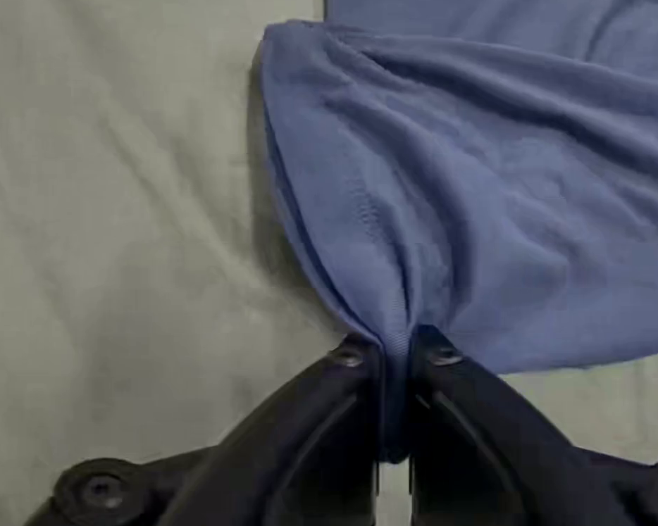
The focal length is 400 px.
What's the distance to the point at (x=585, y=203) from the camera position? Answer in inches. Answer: Roughly 7 in
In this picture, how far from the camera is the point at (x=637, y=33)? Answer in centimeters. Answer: Roughly 20 cm
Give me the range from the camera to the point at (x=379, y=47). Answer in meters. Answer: Roughly 0.18 m
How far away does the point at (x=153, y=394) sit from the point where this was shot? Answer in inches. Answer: Roughly 6 in
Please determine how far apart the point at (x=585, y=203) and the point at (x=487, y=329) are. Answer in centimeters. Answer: Roughly 8 cm
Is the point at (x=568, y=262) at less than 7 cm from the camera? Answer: No
